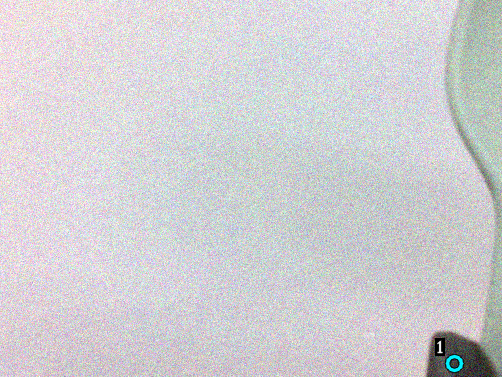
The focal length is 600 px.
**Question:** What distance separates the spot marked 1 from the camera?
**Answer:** The spot marked 1 is at a depth of 9.8 cm.

